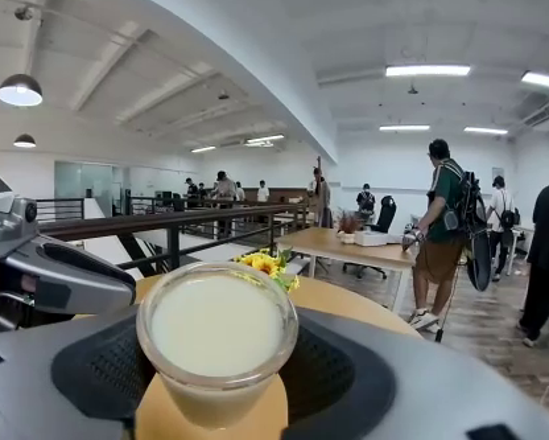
which is deeper the cup or point column 210, row 167
Use a full sentence.

Between the cup and point column 210, row 167, the greater distance from the camera belongs to point column 210, row 167.

Give the depth of point column 44, row 202 relative to the camera. Use a full sentence.

The image puts point column 44, row 202 at a depth of 10.3 ft.

Does point column 318, row 177 appear closer to the camera than point column 165, row 309 in this picture? True or false?

false

